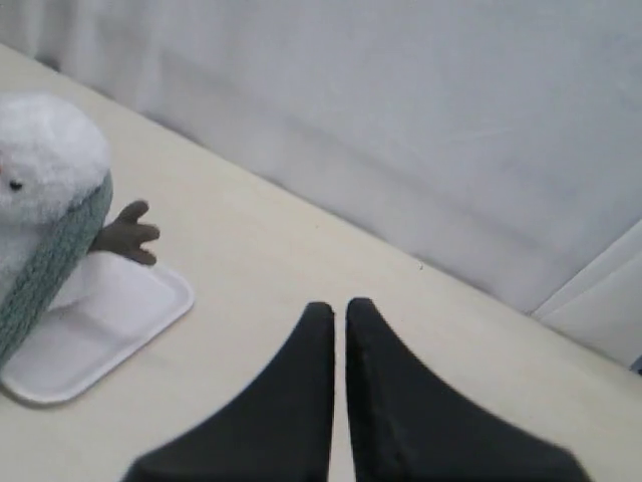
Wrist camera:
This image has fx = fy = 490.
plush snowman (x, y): (45, 151)
